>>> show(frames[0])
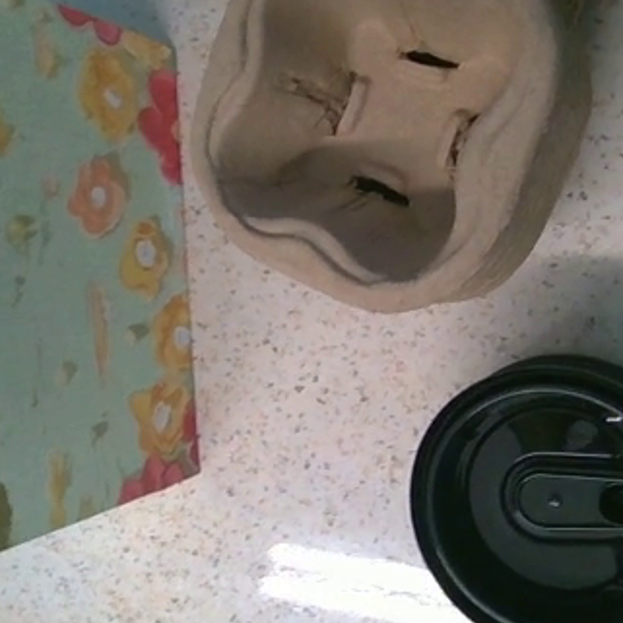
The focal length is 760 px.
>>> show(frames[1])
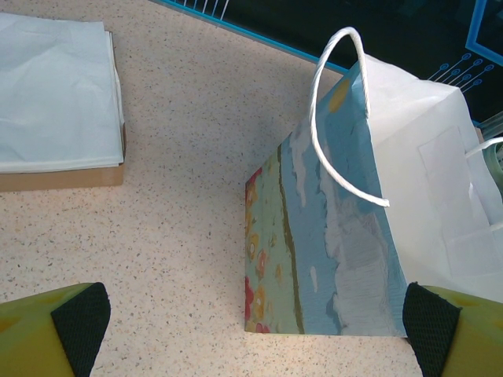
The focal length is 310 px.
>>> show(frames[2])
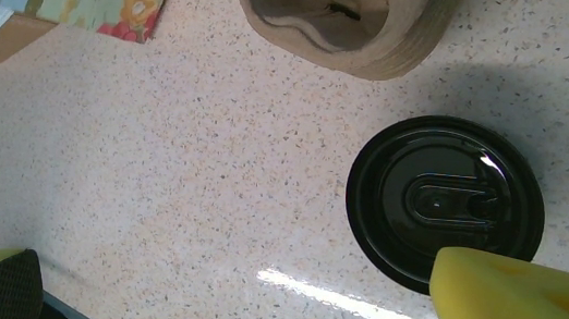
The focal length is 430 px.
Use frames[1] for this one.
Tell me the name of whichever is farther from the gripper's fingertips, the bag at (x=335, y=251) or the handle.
The bag.
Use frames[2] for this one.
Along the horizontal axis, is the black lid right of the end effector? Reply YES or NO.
YES.
